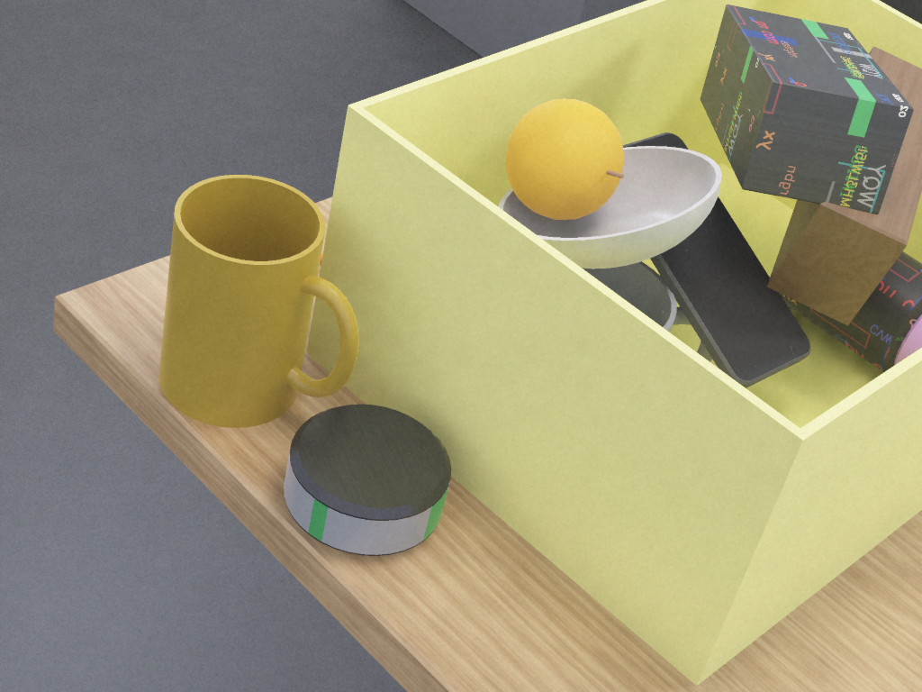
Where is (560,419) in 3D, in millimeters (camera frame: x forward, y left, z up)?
(838, -50, -37)

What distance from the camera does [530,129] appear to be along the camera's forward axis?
881 mm

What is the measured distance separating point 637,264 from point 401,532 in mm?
218

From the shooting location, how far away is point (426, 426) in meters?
0.919

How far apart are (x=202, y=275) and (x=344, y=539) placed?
6.02 inches

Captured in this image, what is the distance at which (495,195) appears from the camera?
1.016 m

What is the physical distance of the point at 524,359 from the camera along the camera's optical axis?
84.1 cm

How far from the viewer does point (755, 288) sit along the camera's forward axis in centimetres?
96.7

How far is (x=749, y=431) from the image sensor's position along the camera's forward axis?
750 millimetres

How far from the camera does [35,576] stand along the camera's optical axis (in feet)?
5.704

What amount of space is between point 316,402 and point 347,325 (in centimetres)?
8.9

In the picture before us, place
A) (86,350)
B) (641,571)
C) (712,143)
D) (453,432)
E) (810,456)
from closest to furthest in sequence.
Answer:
1. (810,456)
2. (641,571)
3. (453,432)
4. (86,350)
5. (712,143)

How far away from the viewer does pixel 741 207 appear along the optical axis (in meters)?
1.177

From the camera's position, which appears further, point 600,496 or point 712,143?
point 712,143

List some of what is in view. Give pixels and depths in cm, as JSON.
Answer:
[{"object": "bowl", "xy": [633, 206], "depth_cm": 92.9}, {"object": "can", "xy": [366, 479], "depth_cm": 85.4}]

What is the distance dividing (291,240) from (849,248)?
309 millimetres

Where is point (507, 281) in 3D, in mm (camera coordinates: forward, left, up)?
(830, -23, 32)

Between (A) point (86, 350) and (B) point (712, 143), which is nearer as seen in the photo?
(A) point (86, 350)
